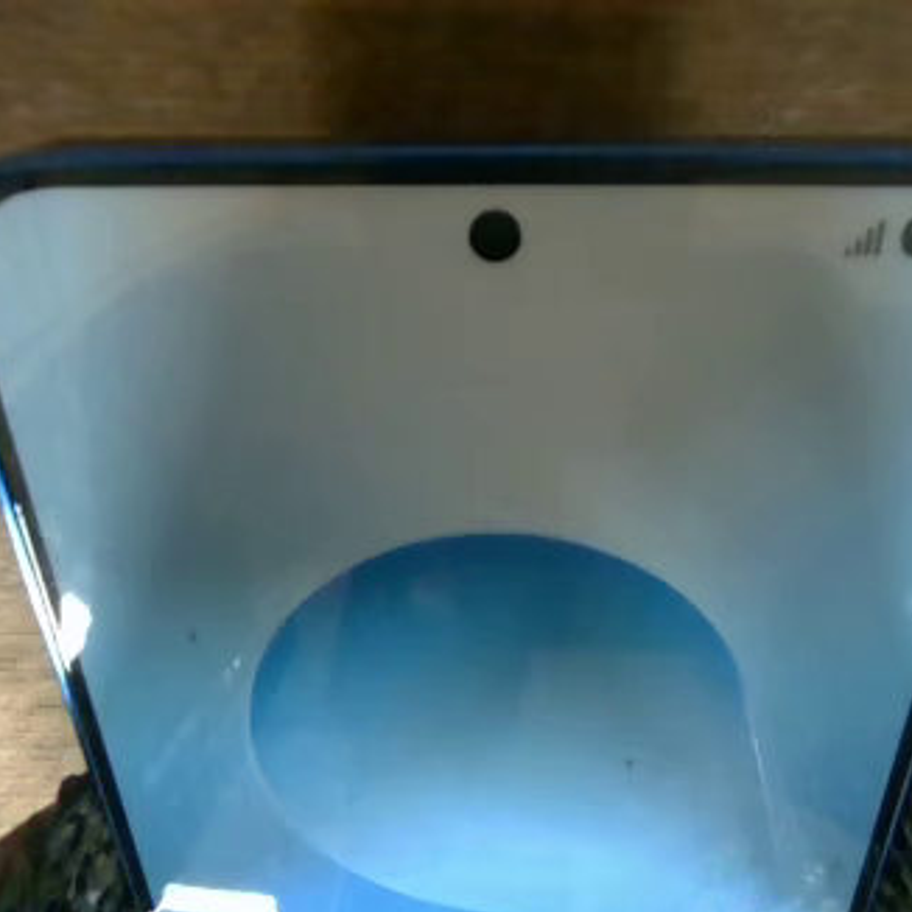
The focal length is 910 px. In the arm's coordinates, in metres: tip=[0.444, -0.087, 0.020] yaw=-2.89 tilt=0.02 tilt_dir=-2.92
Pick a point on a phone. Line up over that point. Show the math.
Phone: at (504, 437)
Spot straight below the gripper: (502, 826)
Gap right in the picture ≈ -0.001 m
Gap up in the picture ≈ 0.046 m
Picture right, in the arm's axes = (cos(yaw), sin(yaw)) = (cos(-2.89), sin(-2.89)) = (-0.969, -0.249)
Picture up, in the arm's axes = (-sin(yaw), cos(yaw)) = (0.249, -0.969)
Move = gap right × picture right + gap up × picture up = -0.001 × (-0.969, -0.249) + 0.046 × (0.249, -0.969) = (0.012, -0.044) m
New position = tip + move = (0.444, -0.087) + (0.012, -0.044) = (0.456, -0.131) m
Distance to move = √(0.012² + (-0.044)²) = 0.046 m
Lined up already (within 0.02 m)? 0.046 ≥ 0.02, so no
